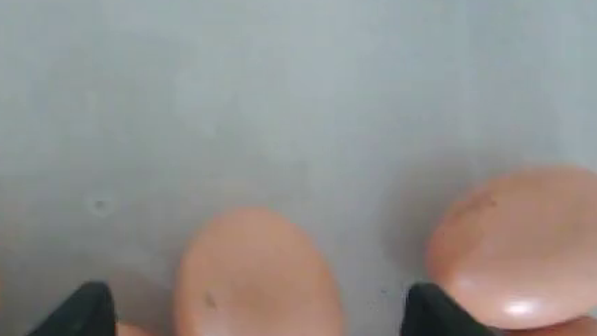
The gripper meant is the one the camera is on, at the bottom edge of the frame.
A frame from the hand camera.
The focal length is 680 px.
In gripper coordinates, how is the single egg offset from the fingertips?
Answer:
0.0 cm to the left, 2.4 cm down, 3.4 cm forward.
